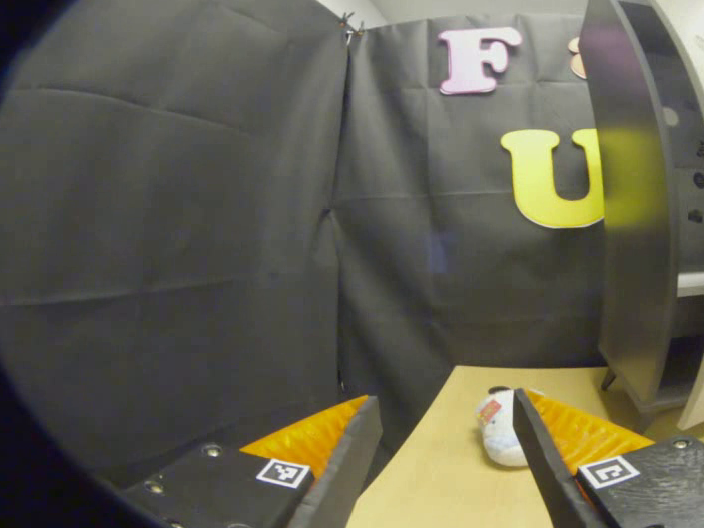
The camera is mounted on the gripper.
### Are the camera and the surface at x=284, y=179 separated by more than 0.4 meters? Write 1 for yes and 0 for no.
1

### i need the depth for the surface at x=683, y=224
0.424 meters

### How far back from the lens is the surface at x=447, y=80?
0.858 meters

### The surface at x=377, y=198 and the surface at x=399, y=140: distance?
0.223 meters

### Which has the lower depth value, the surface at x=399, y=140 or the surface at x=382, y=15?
the surface at x=399, y=140

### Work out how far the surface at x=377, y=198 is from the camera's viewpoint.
0.967 meters

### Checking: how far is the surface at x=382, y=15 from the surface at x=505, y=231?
2.668 meters

